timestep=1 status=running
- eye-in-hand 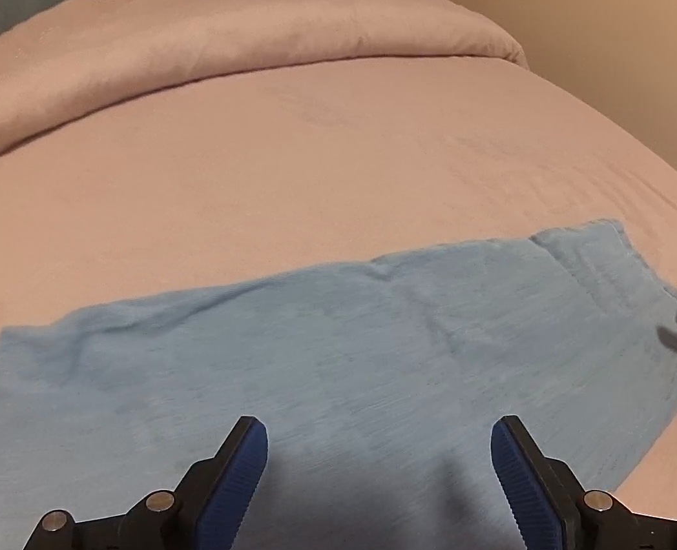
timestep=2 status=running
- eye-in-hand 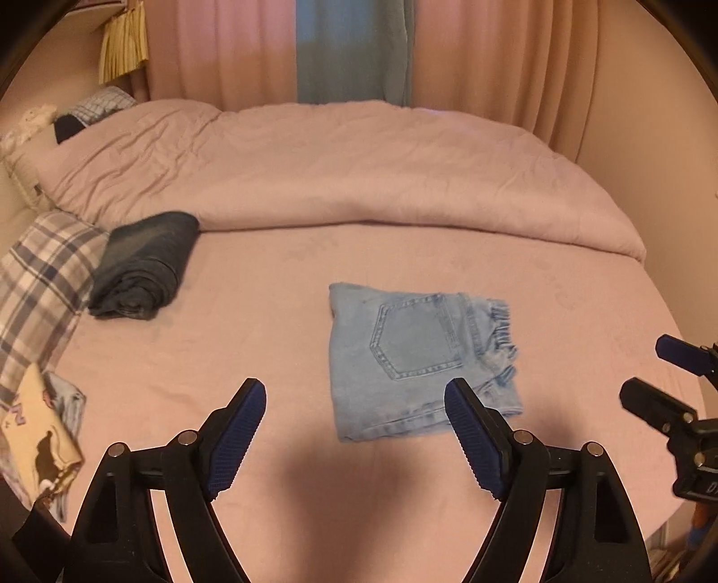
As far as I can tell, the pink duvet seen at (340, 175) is 19.0 inches from the camera.
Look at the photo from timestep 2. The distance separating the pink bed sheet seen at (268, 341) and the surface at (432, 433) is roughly 9.2 inches.
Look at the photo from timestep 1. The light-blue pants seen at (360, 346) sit 7.5 inches from the camera.
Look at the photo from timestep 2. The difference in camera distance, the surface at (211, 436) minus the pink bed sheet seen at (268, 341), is -10.9 inches.
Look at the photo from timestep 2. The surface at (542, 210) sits 18.1 inches from the camera.
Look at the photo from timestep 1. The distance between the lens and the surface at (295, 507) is 5.3 inches.
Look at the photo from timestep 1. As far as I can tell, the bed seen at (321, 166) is 12.0 inches from the camera.
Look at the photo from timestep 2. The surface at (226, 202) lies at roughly 18.5 inches from the camera.
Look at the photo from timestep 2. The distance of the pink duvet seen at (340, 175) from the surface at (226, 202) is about 9.0 inches.
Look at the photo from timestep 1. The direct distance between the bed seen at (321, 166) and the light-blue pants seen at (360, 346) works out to 6.6 inches.
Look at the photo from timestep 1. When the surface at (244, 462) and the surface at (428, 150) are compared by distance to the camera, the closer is the surface at (244, 462).
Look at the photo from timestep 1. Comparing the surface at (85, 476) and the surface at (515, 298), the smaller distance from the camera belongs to the surface at (85, 476).
